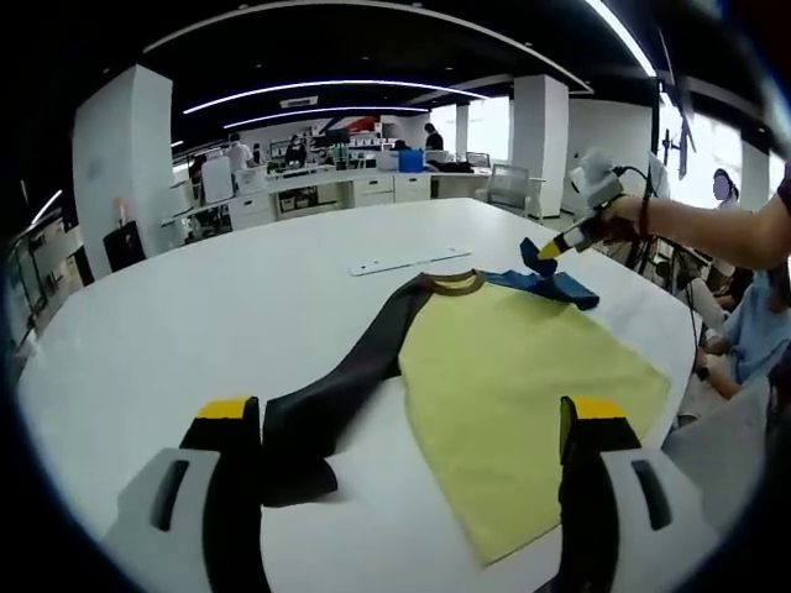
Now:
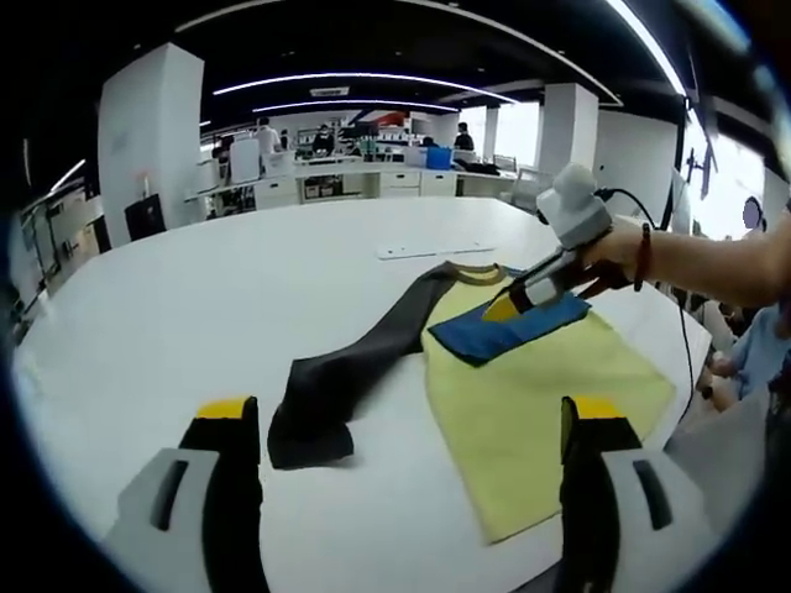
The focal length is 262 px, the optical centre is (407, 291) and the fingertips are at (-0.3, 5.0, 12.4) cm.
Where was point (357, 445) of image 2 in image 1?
[341, 480]
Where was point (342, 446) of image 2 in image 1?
[326, 482]
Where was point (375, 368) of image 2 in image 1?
[354, 398]
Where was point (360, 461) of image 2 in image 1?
[345, 495]
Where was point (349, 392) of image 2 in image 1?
[329, 425]
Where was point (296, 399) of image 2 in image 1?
[274, 441]
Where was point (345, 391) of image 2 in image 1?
[325, 424]
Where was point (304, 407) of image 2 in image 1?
[283, 447]
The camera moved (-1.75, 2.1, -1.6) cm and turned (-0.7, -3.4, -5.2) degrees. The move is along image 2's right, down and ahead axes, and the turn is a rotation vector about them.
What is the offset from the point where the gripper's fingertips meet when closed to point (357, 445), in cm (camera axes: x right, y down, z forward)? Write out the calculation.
In image 1: (341, 480)
Lens distortion: too large to triangulate
Depth ≈ 21.4 cm
Right of the camera ≈ -4.7 cm
Down from the camera ≈ 14.5 cm
Offset = (right, down, depth) - fingertips = (-4.7, 14.5, 21.4) - (-0.3, 5.0, 12.4) = (-4.4, 9.5, 9.0) cm
Between the fingers? no
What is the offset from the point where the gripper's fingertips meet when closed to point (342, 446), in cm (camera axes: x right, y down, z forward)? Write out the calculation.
In image 1: (326, 482)
Lens distortion: too large to triangulate
Depth ≈ 20.7 cm
Right of the camera ≈ -6.0 cm
Down from the camera ≈ 14.4 cm
Offset = (right, down, depth) - fingertips = (-6.0, 14.4, 20.7) - (-0.3, 5.0, 12.4) = (-5.7, 9.4, 8.3) cm
Between the fingers? no
